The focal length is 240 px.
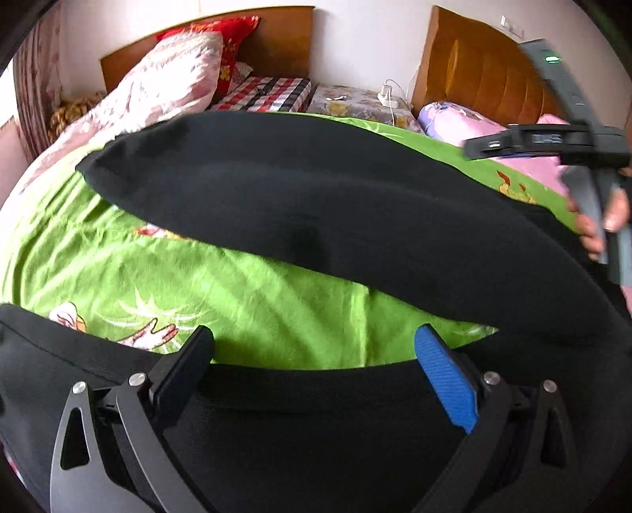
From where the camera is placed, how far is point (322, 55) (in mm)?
972

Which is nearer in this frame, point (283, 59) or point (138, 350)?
point (138, 350)

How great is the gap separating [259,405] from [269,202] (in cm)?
11.2

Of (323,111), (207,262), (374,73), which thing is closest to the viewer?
(207,262)

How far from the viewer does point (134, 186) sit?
164mm

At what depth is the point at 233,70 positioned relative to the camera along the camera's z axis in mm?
845

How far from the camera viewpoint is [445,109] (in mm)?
829

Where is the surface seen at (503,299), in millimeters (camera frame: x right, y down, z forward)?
(119, 25, 117)

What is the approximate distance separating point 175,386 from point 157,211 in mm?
138

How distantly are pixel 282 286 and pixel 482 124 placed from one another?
3.775 feet

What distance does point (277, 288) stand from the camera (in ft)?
0.43

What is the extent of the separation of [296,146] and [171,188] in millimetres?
105

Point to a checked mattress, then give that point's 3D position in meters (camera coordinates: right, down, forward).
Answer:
[265, 93], at (-0.219, -0.744, 0.886)

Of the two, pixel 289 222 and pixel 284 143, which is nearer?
pixel 289 222

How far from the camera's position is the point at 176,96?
0.62 metres

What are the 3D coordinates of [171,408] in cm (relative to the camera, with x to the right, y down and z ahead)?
(-5.0, 5.2, 6.2)

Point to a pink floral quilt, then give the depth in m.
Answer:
(158, 91), 0.647 m

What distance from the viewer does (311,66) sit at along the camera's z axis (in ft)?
3.38

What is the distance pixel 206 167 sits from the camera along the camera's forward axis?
167 millimetres

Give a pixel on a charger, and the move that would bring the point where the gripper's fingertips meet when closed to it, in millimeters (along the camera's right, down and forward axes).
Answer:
[386,91], offset (354, -864, 821)

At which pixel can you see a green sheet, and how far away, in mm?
(245, 300), 126 mm
